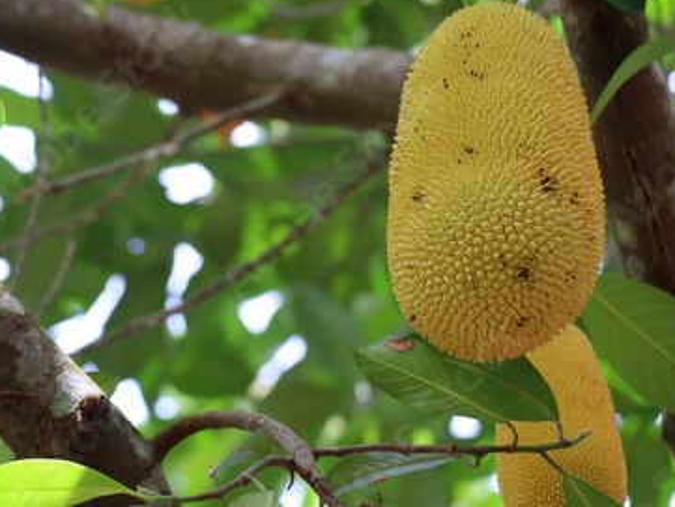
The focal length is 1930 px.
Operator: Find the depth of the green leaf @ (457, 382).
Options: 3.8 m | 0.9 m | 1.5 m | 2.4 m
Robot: 1.5 m
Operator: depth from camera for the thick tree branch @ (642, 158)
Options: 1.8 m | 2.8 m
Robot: 1.8 m
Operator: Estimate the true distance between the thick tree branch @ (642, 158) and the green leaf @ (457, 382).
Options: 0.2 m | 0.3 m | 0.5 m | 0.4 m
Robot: 0.4 m
